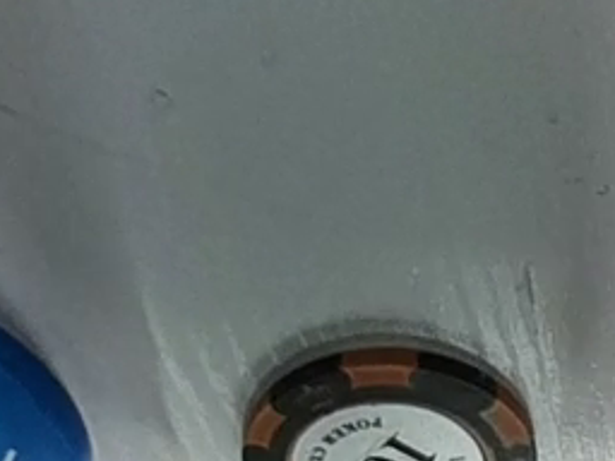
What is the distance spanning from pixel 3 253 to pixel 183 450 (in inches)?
1.47

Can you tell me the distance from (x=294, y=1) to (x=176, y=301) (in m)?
0.04

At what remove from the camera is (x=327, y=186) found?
0.295ft

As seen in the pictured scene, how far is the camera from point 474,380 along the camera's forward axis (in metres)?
0.10

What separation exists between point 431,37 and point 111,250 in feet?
0.15

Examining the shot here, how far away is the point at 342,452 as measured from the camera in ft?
0.35

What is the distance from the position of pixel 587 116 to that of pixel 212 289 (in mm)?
48

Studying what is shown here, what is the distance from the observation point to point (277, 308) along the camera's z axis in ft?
0.33

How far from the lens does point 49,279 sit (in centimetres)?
10.2

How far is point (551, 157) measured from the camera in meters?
0.09

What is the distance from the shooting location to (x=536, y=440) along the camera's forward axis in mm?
106

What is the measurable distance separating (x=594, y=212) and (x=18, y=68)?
66 millimetres

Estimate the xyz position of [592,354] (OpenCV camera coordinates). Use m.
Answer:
(0.035, 0.016, 0.098)

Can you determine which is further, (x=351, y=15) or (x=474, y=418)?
(x=474, y=418)

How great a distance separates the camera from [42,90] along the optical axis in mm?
88

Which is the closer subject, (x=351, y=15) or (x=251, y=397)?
(x=351, y=15)

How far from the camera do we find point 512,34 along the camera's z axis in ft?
0.26

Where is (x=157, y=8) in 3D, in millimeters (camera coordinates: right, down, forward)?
(-16, -22, 82)

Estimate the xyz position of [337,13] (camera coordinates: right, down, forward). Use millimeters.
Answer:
(3, -21, 80)
